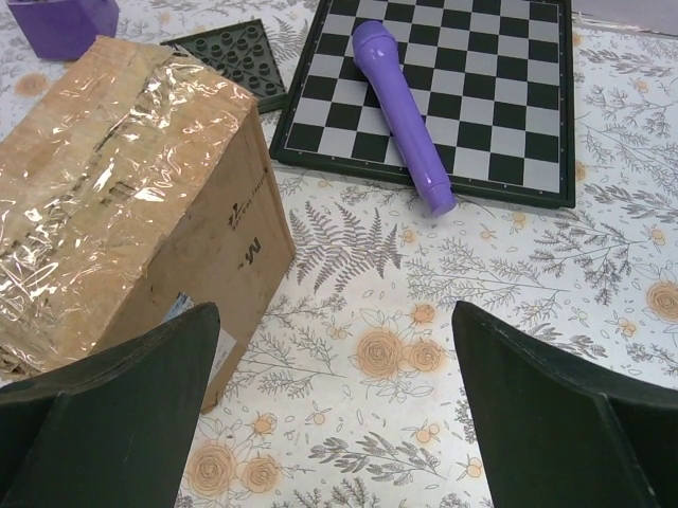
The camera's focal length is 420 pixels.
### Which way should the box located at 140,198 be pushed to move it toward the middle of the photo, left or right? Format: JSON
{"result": "right"}

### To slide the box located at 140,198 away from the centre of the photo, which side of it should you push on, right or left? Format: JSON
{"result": "right"}

